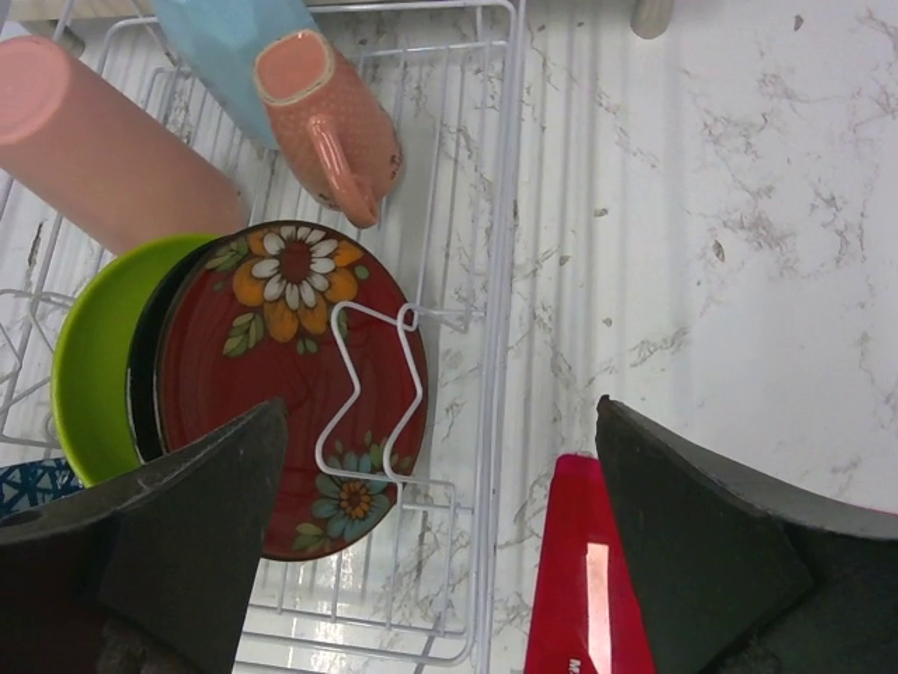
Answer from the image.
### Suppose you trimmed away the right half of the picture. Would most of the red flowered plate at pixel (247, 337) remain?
Yes.

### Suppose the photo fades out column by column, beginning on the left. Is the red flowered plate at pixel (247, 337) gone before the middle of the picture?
Yes.

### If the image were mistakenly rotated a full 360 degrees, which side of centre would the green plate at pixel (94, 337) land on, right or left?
Left.

